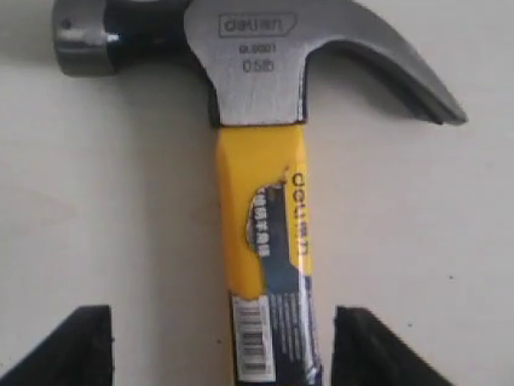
Input: Euclidean distance, fingertips → the hammer at pixel (259, 168)? Report lengths in centimetres. Roughly is fine.
Output: 5 cm
